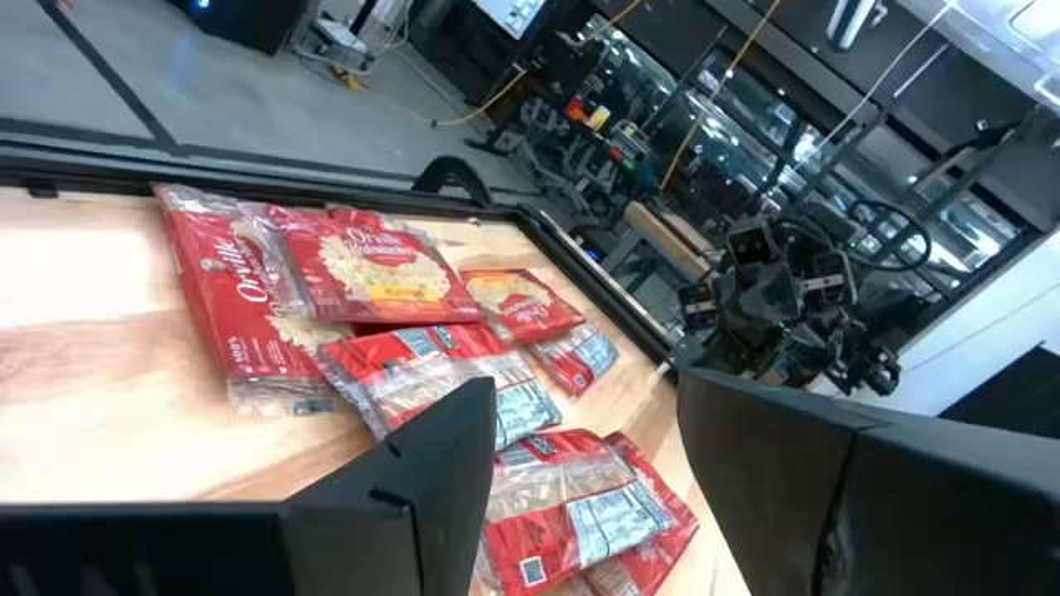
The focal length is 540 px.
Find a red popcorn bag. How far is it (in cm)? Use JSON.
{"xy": [532, 317], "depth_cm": 50.8}
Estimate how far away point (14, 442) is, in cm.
18.8
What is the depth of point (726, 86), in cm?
322.0
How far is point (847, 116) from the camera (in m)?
3.10
